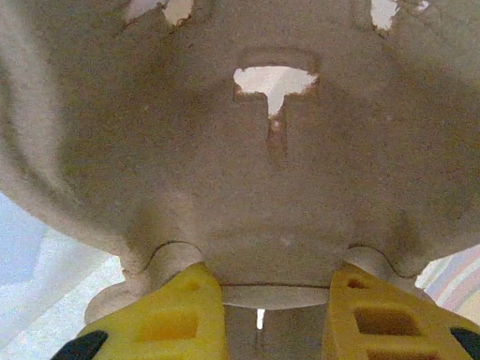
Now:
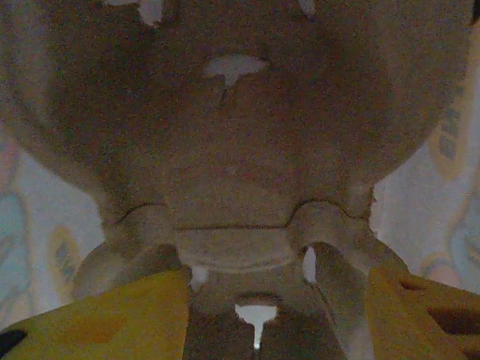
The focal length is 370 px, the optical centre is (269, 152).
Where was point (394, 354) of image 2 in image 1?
on the gripper
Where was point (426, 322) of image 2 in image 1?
on the gripper
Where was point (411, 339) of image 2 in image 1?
on the gripper
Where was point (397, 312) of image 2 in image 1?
on the gripper
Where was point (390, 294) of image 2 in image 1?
on the gripper
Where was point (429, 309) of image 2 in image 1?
on the gripper
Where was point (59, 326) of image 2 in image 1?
on the gripper
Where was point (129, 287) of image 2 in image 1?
on the gripper
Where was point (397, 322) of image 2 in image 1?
on the gripper
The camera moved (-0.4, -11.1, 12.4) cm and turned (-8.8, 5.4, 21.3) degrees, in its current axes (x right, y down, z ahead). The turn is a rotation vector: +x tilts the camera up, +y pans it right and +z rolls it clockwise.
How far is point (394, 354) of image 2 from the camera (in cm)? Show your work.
Same point in image 1: it moves with the camera, so can't triangulate
Depth ≈ 7.4 cm
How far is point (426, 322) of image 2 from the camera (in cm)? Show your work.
Same point in image 1: it moves with the camera, so can't triangulate
Depth ≈ 6.4 cm
